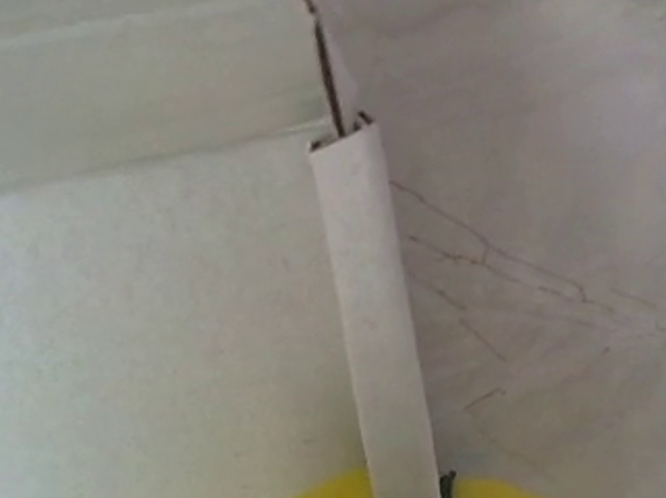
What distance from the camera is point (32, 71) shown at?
3.76 inches

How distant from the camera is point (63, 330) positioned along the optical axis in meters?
0.099

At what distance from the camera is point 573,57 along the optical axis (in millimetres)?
93

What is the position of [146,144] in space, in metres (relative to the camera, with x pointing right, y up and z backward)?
(-0.021, 0.012, -0.095)

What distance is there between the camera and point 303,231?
0.095 m

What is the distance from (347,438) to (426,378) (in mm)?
12

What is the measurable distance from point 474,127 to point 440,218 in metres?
0.012

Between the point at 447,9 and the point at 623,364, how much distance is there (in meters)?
0.048

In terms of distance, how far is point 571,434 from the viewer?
99 mm

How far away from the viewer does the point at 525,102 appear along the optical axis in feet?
0.309

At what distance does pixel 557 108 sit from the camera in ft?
0.308

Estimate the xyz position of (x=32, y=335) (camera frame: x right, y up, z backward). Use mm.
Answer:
(-35, -10, -100)

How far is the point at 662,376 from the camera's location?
97 millimetres

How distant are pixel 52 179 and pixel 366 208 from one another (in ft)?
0.147

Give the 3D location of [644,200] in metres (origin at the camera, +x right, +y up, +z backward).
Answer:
(0.037, 0.006, -0.094)

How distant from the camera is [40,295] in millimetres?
99
